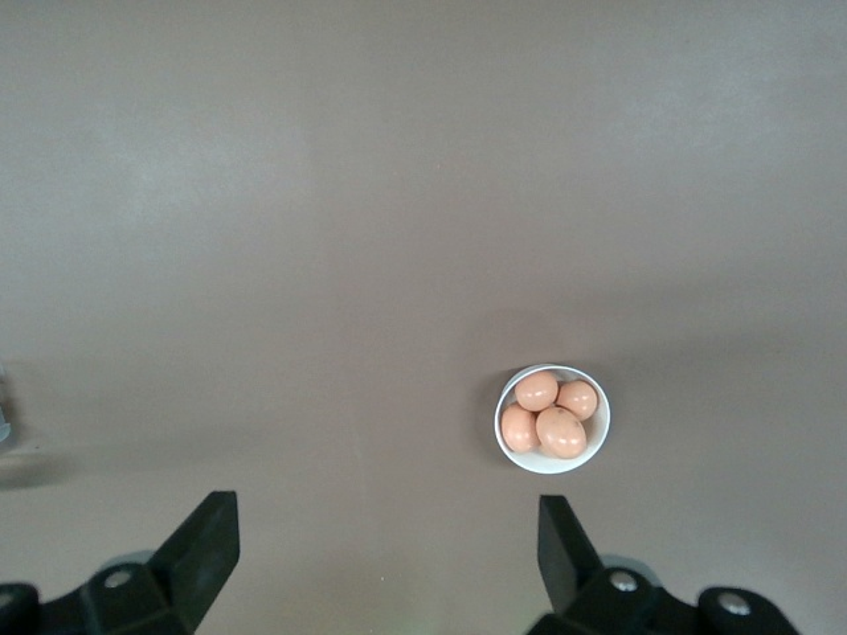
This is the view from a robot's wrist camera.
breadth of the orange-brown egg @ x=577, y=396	4.0 centimeters.
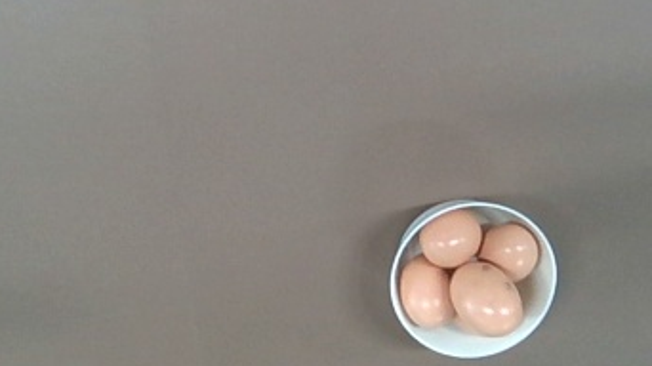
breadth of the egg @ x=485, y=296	4.2 centimeters.
